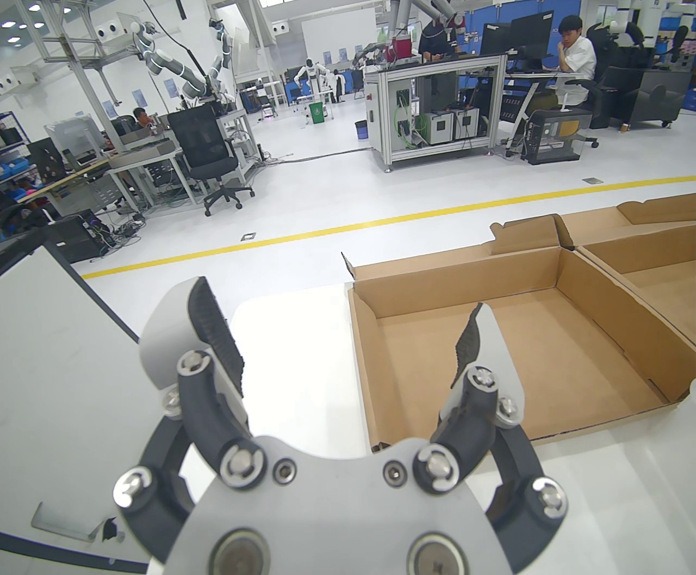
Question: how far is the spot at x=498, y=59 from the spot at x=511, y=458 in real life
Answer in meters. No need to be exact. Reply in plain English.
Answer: roughly 3.5 m

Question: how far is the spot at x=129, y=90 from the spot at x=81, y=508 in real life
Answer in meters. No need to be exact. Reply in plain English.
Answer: roughly 5.8 m

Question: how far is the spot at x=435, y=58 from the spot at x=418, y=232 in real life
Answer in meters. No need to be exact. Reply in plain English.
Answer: roughly 2.4 m

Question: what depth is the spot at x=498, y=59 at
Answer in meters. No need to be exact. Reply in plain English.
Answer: Estimated at 2.3 m.

